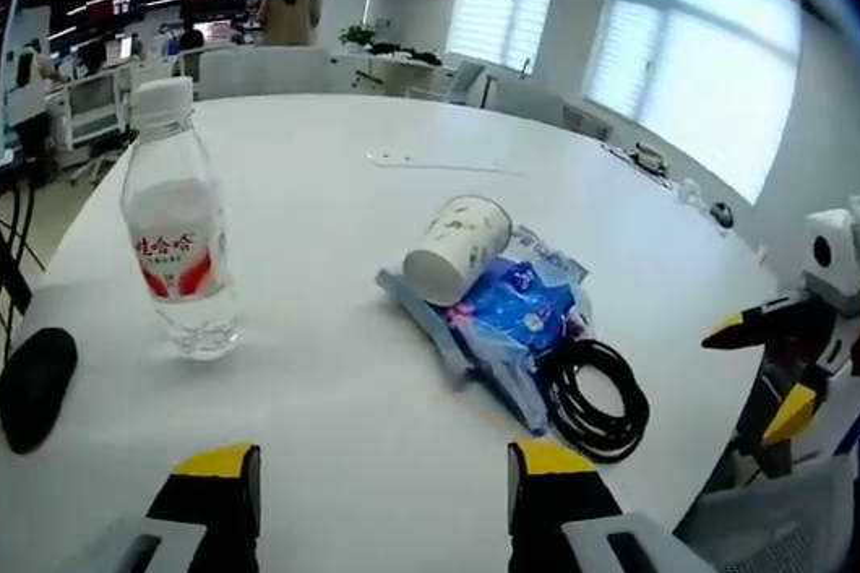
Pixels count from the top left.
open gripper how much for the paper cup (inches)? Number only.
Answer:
2.0
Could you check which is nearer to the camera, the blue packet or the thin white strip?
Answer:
blue packet
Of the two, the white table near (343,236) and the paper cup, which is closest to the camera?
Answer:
paper cup
